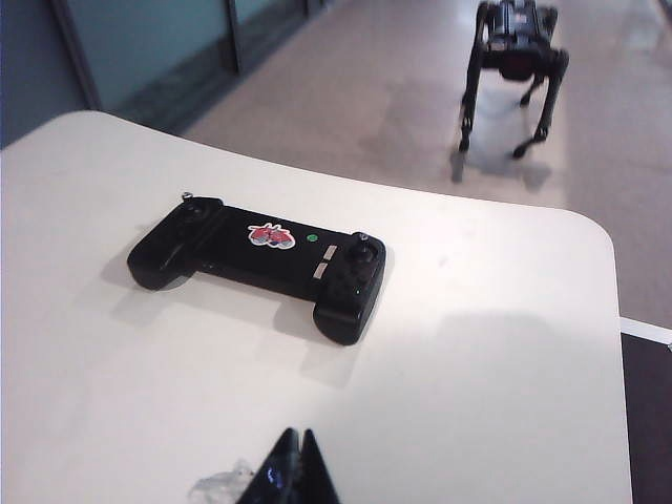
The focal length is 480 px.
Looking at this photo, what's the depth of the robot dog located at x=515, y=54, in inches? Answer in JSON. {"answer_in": 63.0}
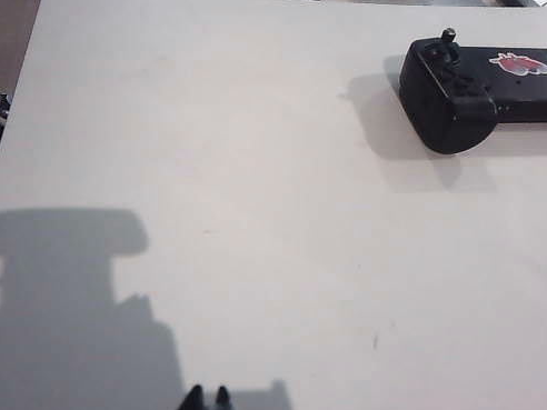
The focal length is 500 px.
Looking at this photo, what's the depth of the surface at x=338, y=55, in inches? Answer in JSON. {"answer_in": 18.0}
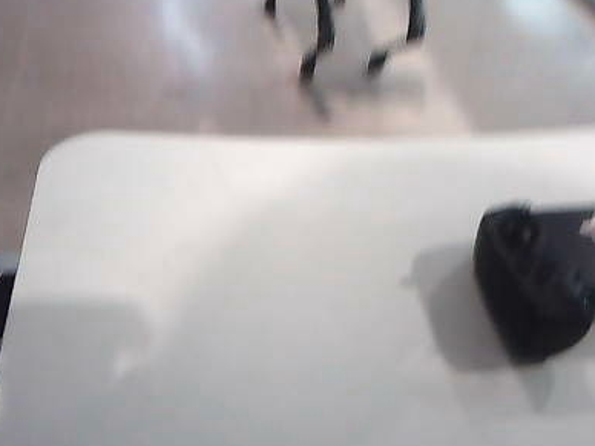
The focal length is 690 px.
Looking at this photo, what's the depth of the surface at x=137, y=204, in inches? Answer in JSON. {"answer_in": 20.0}
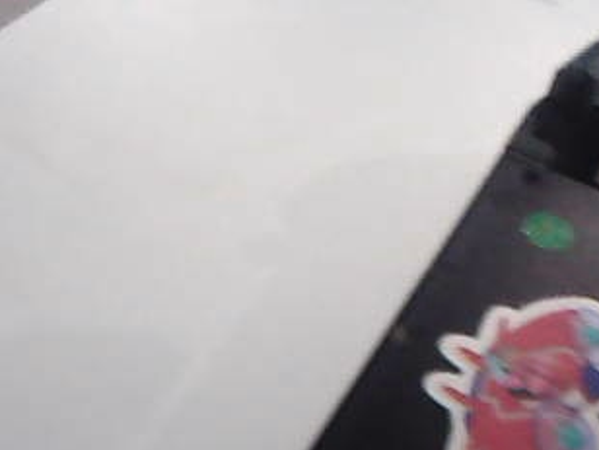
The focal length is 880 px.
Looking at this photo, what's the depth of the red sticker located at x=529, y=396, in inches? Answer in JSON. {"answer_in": 6.4}
